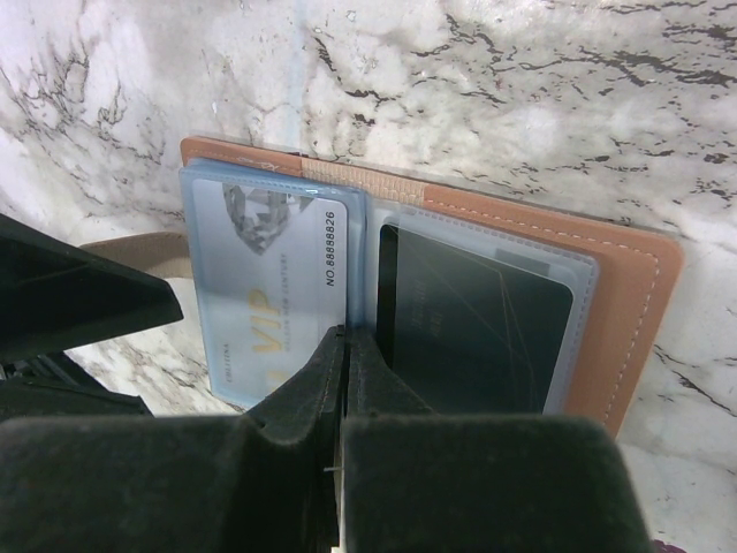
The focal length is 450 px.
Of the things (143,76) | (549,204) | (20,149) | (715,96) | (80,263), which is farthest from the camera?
(20,149)

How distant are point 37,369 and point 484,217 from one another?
433 millimetres

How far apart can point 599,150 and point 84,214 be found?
0.254m

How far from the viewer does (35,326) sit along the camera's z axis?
15.4cm

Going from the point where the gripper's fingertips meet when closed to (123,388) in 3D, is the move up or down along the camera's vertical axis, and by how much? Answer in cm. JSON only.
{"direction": "down", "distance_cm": 5.5}

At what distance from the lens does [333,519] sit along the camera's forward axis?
7.0cm

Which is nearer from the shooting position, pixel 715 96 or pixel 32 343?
pixel 715 96

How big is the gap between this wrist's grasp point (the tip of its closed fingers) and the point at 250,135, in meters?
0.077

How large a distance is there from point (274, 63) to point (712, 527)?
0.558 feet

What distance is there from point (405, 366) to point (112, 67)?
0.169m

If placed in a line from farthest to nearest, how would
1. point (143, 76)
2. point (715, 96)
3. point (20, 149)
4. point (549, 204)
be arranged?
point (20, 149) → point (143, 76) → point (549, 204) → point (715, 96)

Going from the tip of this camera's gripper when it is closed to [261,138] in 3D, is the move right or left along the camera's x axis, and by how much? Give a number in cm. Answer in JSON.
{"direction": "left", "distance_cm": 3.1}

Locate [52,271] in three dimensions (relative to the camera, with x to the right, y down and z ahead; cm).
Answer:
(-10.6, -0.3, 14.8)

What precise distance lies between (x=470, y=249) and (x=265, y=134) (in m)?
0.081

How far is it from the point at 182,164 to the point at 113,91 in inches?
1.92

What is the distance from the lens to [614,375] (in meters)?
0.102

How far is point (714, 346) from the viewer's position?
0.312 feet

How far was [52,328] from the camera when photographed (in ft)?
0.514

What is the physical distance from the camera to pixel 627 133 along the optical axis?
9.1 cm

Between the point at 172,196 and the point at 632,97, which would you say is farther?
the point at 172,196

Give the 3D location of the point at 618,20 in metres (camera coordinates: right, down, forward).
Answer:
(0.047, -0.050, 0.085)

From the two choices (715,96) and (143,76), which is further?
(143,76)

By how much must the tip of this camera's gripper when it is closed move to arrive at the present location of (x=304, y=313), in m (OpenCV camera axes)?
(-0.017, -0.008, 0.002)

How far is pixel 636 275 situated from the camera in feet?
0.305

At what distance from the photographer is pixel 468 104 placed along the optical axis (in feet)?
0.351

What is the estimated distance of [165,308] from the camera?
0.550 ft

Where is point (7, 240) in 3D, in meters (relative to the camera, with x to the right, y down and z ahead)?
(-0.114, -0.012, 0.140)
